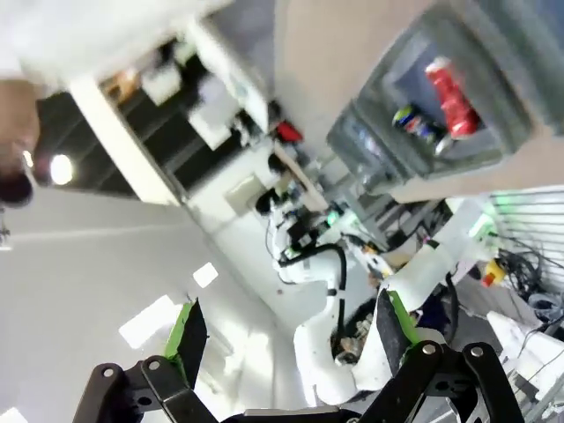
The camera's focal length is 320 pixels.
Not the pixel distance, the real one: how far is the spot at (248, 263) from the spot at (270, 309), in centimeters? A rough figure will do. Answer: 95cm
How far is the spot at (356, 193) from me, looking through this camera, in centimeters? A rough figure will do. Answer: 233cm
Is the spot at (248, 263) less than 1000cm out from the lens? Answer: yes
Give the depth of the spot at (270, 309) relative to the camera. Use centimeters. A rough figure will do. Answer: 563cm
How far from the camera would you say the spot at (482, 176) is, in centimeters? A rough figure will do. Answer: 52cm
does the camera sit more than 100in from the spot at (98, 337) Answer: no
